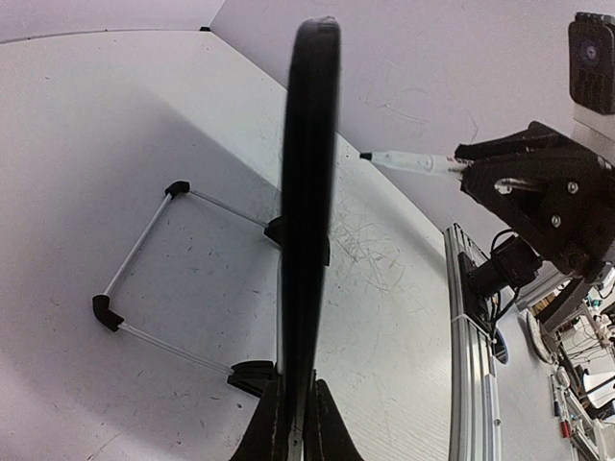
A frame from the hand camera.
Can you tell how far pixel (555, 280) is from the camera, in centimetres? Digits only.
63.2
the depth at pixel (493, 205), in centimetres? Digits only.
14.2
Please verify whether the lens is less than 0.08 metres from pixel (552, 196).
no
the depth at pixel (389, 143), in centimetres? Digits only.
66.9
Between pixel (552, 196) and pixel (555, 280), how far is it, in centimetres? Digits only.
72.1
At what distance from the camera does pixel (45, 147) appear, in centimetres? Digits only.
22.2
